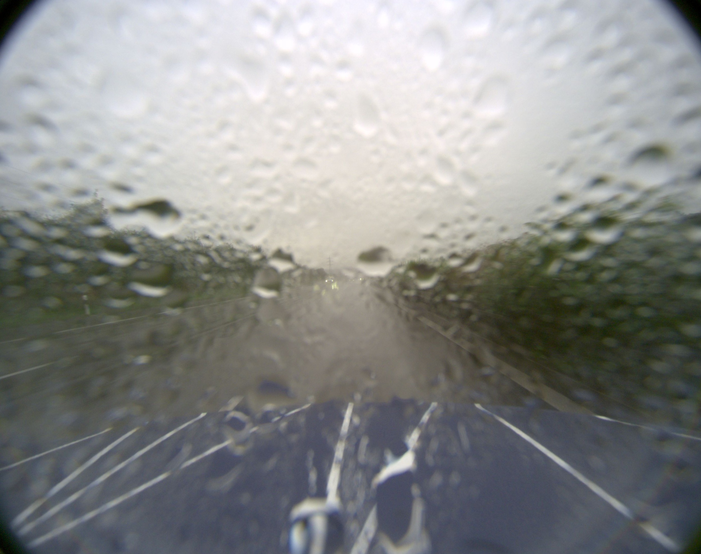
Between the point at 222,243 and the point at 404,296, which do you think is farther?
the point at 222,243

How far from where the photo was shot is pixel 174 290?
2358cm

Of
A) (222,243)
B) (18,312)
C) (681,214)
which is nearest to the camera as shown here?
(681,214)

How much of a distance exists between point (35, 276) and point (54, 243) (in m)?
2.98

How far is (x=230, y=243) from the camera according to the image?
41.1 meters

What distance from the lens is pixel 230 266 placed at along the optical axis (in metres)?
40.6

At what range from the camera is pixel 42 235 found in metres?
16.0

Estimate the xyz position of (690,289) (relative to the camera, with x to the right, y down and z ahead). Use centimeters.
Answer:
(356, 11, 259)

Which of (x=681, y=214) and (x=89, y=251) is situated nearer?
(x=681, y=214)

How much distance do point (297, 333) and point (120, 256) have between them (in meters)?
23.8

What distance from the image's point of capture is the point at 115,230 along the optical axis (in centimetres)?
2000

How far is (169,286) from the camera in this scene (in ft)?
75.5

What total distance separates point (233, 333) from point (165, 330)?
97.2 inches

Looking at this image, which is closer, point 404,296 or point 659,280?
point 659,280

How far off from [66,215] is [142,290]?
317 inches

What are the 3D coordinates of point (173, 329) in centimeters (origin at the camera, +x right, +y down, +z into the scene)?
(-610, 169, 841)

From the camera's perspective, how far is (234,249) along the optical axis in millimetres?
43416

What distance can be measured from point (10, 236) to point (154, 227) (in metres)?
11.8

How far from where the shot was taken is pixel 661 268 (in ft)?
9.38

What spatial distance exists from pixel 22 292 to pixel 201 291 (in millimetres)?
13698

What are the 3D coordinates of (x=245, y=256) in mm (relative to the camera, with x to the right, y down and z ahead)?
(-19520, -4192, 45061)

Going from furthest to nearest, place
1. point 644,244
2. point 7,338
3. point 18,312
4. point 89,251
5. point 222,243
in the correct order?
1. point 222,243
2. point 89,251
3. point 18,312
4. point 7,338
5. point 644,244

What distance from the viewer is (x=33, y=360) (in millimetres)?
5163
